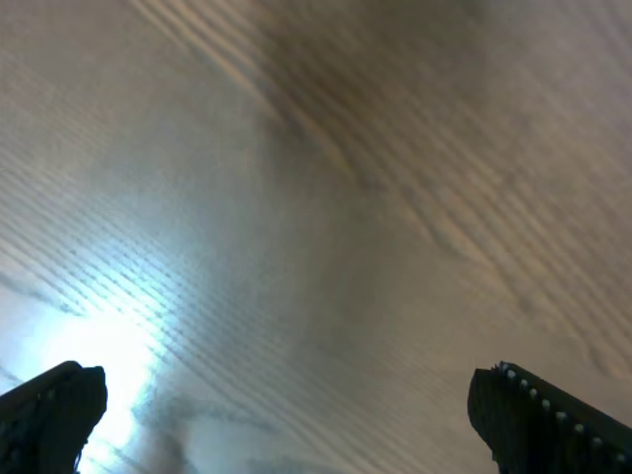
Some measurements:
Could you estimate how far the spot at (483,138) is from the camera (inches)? 12.6 inches.
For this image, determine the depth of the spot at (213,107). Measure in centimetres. It's 27.9 centimetres away.
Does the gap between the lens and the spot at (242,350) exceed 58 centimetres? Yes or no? no
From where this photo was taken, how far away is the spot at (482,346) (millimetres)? Around 342 millimetres.
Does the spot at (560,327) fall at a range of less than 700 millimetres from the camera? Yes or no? yes
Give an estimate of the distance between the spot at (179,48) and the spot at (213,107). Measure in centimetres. Somewhere around 4.3 centimetres.
